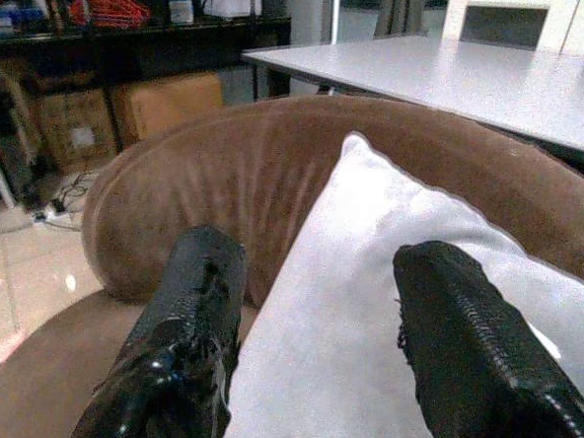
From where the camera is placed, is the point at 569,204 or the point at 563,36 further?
the point at 563,36

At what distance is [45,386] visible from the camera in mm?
560

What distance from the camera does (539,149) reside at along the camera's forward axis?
0.48 meters

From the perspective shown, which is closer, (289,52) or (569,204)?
(569,204)

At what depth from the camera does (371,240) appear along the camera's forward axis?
275 mm

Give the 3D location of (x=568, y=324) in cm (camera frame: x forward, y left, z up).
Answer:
(21.4, -14.7, -5.6)

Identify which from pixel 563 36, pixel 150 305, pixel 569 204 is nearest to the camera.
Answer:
pixel 150 305

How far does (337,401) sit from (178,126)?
0.57 m

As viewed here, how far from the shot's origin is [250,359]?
0.36m

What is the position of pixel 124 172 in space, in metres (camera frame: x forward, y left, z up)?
(0.669, 0.280, 0.078)

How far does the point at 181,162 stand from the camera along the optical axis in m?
0.67

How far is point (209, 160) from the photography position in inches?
26.38

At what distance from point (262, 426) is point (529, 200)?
346 millimetres

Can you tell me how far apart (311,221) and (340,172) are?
0.05m

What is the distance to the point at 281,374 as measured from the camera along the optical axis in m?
0.31

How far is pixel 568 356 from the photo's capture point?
0.21 m

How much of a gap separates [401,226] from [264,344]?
6.25 inches

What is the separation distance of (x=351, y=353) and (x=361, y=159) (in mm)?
174

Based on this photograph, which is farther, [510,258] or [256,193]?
[256,193]

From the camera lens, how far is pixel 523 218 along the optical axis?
41.6 centimetres

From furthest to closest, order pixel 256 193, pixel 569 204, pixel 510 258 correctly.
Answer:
pixel 256 193 > pixel 569 204 > pixel 510 258

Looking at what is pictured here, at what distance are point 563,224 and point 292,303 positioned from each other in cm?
28.1

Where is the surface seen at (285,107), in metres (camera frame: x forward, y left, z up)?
(0.667, 0.011, 0.186)
